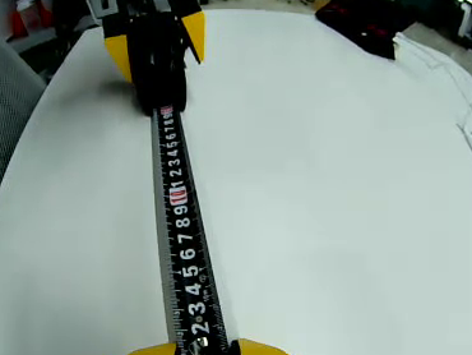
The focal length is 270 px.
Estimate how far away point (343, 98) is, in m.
0.26
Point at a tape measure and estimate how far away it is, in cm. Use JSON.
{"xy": [188, 282], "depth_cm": 13.6}
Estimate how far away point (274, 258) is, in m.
0.15
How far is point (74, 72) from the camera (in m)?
0.31
